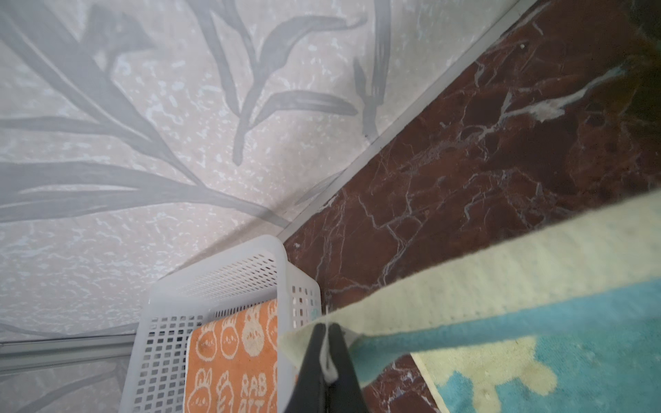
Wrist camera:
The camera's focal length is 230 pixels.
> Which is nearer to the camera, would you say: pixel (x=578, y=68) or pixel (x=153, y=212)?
pixel (x=578, y=68)
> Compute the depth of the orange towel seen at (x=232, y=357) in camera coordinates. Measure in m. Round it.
0.35
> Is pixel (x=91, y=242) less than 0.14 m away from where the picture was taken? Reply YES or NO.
NO
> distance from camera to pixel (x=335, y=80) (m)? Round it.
0.27
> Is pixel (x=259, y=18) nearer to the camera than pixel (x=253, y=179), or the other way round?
pixel (x=259, y=18)
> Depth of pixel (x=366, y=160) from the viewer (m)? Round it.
0.35
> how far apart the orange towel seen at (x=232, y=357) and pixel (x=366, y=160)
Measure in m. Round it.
0.34
